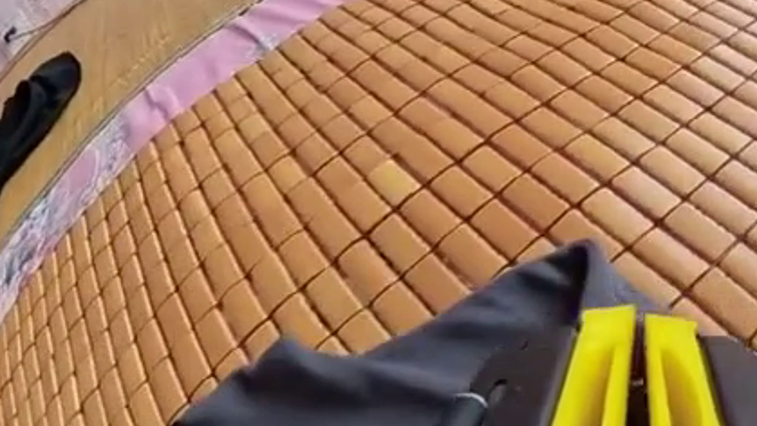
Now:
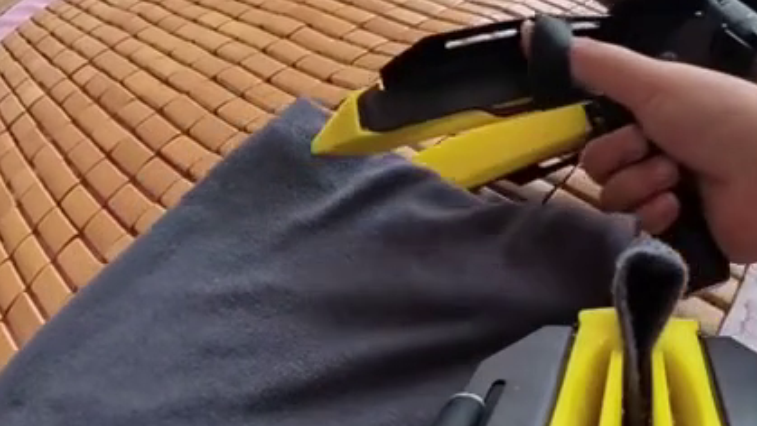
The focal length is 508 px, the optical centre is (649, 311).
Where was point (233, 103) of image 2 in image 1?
out of view
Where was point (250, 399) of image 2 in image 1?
out of view
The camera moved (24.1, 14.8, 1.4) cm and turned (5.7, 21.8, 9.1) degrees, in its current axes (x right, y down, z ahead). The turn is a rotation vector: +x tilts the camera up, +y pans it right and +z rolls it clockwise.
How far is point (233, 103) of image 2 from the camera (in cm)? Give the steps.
Same point in image 1: out of view, so can't triangulate
Depth ≈ 24.6 cm
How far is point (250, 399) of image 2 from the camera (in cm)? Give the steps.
Same point in image 1: out of view, so can't triangulate
Depth ≈ 16.3 cm
